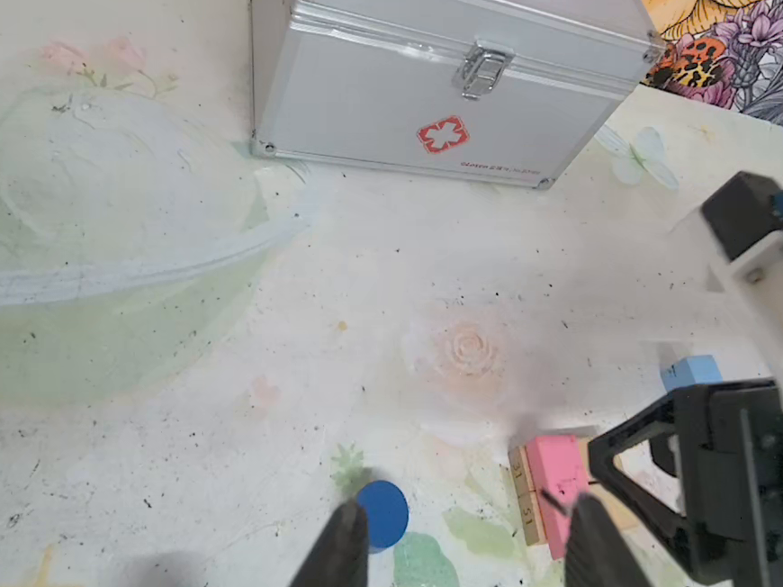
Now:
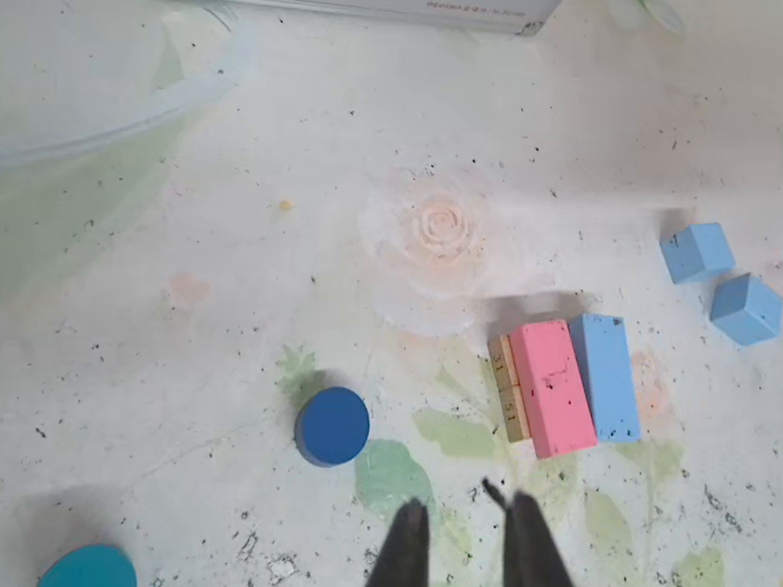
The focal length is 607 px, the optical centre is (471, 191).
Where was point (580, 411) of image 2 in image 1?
hidden
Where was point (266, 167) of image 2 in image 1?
[329, 293]
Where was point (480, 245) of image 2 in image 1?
[501, 366]
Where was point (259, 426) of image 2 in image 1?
[316, 512]
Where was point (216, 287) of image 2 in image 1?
[287, 391]
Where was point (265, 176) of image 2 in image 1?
[328, 301]
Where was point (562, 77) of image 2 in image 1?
[572, 225]
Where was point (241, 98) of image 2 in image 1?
[312, 237]
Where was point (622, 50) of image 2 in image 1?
[623, 203]
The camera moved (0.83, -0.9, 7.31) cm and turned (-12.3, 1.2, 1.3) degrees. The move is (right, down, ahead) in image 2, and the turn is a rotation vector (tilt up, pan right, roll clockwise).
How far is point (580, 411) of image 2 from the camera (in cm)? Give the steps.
In image 1: hidden, so can't triangulate
Depth ≈ 30.4 cm
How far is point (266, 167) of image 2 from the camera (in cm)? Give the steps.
In image 1: (329, 293)
Lens distortion: small
Without the rotation = (329, 293) rotated by (12.3, -1.2, -1.3) degrees = (318, 165)
Disparity in x = 318 - 266 = 52 px
Pixels from centre = 318 - 471 = -153 px
Depth = (focal length × move right - pixels from centre × move ahead) / disparity = (607 × 0.83 - (-153) × 7.31) / 52 = (503.81 - (-1118.43)) / 52 = 1622.24 / 52 = 31.2 cm
